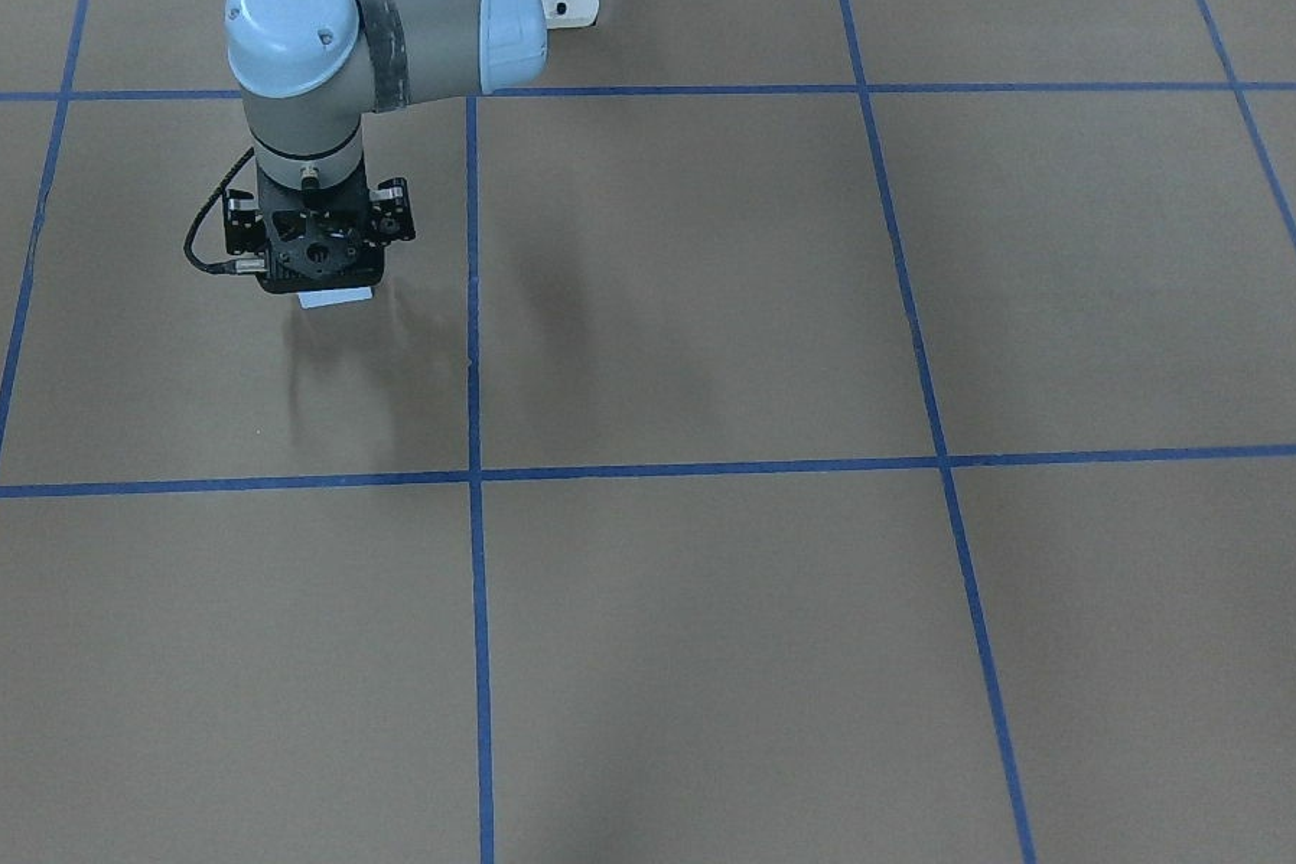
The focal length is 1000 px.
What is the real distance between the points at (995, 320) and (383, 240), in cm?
56.1
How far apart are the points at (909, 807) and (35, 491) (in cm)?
72.6
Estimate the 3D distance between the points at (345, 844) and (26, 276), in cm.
55.7
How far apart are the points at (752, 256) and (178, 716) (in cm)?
62.4
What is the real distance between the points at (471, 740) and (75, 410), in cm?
43.0
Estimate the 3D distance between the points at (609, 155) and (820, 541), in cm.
41.4
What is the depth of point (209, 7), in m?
1.024
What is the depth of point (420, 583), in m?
0.798
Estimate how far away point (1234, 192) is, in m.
0.989
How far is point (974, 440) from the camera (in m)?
0.874
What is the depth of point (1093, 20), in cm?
107.5
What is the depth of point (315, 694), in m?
0.757
